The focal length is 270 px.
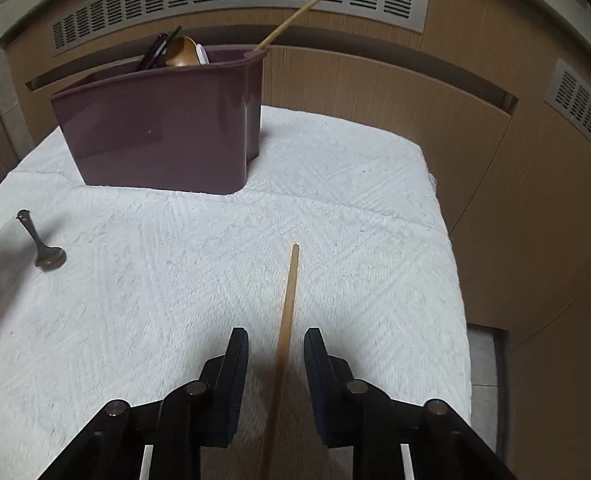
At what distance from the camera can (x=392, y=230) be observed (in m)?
0.198

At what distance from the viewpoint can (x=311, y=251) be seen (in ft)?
0.583

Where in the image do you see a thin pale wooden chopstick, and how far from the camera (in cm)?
[288,301], 15.2 cm

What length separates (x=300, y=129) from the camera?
11.58 inches

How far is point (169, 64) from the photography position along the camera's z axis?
0.177m

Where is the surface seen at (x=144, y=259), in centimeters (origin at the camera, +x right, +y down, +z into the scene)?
(-10.1, 1.2, 16.2)

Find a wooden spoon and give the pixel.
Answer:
(182,52)

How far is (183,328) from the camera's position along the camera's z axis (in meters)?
0.134

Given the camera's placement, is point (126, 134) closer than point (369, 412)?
No

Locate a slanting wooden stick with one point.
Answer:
(285, 25)

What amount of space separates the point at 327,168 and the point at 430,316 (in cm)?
15.6

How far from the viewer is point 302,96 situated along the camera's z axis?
31.4 centimetres

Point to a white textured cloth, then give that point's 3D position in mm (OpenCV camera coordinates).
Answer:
[321,213], at (19, -20, 202)

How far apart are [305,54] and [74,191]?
299 mm

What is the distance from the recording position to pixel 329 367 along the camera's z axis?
0.088m

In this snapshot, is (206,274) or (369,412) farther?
(206,274)

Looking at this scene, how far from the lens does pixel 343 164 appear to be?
25.2cm

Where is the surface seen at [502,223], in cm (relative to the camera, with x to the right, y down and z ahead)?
(35.8, -3.8, 36.9)

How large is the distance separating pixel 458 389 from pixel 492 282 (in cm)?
49.1

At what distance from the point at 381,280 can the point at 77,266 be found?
215 millimetres
